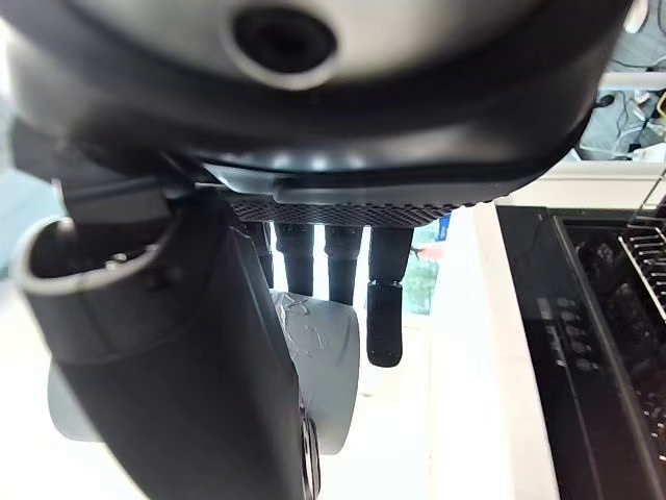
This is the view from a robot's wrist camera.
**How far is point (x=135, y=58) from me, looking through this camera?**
approximately 4.1 centimeters

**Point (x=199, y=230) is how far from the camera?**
approximately 5.4 centimeters

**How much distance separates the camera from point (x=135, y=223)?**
approximately 5.0 centimeters

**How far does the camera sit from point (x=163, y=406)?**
approximately 5.4 centimeters

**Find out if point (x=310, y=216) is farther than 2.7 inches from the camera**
yes

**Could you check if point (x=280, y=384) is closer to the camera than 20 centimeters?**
yes

